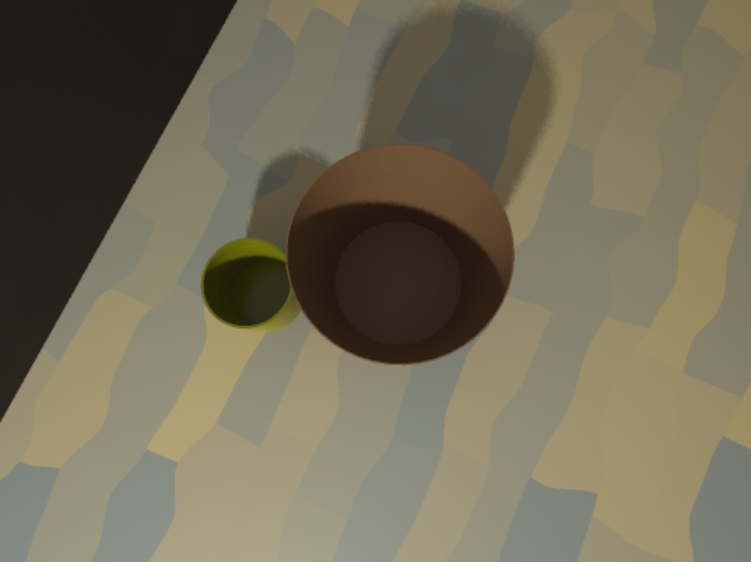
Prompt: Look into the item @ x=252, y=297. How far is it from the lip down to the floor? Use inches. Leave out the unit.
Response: 2

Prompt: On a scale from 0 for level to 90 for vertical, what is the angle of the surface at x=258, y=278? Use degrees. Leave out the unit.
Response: 0

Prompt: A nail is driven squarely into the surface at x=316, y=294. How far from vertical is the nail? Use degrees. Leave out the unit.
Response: 79

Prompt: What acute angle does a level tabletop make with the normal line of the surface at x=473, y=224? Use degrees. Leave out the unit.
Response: 11

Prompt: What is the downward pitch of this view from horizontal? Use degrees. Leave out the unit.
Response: 78

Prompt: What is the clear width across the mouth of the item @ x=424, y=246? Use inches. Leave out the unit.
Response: 6

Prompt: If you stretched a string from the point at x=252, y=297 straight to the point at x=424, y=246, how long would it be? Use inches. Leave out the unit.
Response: 6

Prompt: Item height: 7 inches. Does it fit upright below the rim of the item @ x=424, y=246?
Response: nope

